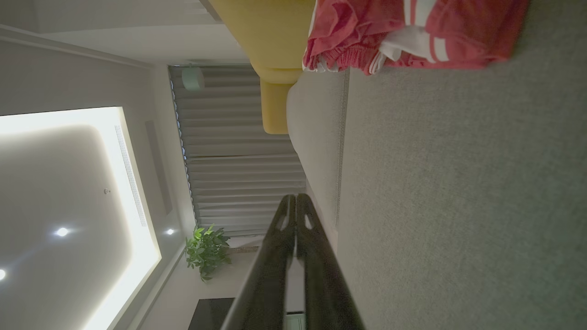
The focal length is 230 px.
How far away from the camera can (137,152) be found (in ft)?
9.886

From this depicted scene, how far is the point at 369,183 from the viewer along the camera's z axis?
0.266 m

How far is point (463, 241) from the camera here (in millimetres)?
137

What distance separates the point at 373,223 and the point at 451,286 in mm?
111

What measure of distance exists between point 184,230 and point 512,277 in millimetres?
4769

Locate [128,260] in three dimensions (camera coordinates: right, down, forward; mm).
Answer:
(-2057, 960, 2754)

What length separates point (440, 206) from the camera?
0.505ft

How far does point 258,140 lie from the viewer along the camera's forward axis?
12.260 feet

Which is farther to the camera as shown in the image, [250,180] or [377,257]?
[250,180]

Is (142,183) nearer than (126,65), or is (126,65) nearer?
(126,65)

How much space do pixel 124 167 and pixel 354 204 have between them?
3302 millimetres

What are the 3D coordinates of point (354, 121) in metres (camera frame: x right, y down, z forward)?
(0.088, -0.090, 0.329)

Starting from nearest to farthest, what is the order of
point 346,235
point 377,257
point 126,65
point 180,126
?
point 377,257 → point 346,235 → point 126,65 → point 180,126

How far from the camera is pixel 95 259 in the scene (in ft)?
7.691

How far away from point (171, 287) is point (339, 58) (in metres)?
3.843

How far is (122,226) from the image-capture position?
2748mm

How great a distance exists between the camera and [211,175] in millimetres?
3903
